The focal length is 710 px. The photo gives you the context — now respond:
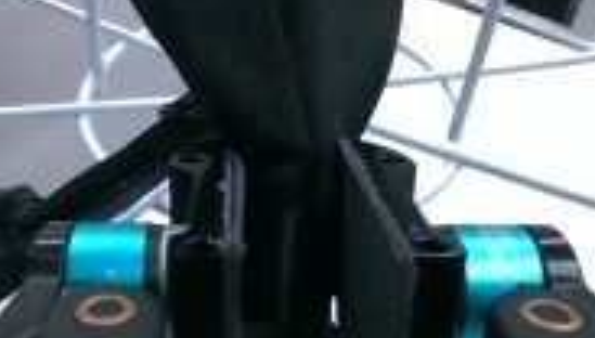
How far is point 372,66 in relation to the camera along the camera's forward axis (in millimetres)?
105

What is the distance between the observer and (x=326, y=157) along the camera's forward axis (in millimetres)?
97

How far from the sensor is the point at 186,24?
0.092m

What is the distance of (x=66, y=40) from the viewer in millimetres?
1853

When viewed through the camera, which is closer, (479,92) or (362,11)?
(362,11)

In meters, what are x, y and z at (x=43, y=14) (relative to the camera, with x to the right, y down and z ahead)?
(-0.728, -0.444, 1.955)

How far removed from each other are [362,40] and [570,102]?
0.551 meters

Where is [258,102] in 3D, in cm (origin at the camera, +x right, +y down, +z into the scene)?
(-0.5, -0.9, 9.4)

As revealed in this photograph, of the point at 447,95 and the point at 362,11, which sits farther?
the point at 447,95

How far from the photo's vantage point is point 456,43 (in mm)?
679

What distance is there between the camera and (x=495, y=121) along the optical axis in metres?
0.571

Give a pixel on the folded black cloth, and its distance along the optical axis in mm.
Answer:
(268, 21), 95 mm

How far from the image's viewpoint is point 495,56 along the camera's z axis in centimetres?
66.9

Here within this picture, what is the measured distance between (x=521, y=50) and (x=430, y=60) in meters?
0.101

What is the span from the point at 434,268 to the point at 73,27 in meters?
1.984

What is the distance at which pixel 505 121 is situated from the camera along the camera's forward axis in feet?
1.880
